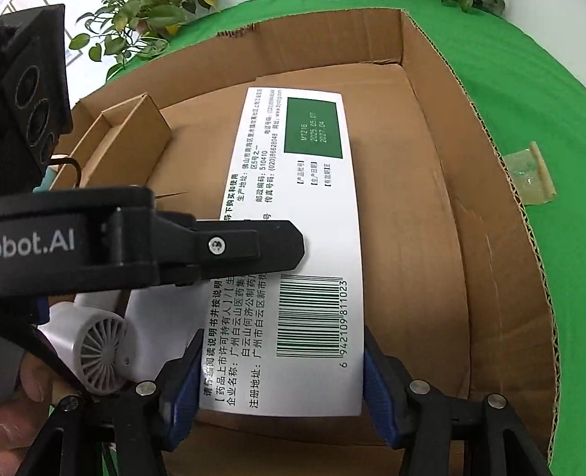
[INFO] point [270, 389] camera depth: 9.4 cm
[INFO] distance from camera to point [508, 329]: 8.5 cm
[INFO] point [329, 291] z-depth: 11.1 cm
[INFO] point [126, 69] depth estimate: 61.4 cm
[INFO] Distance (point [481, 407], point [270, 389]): 7.7 cm
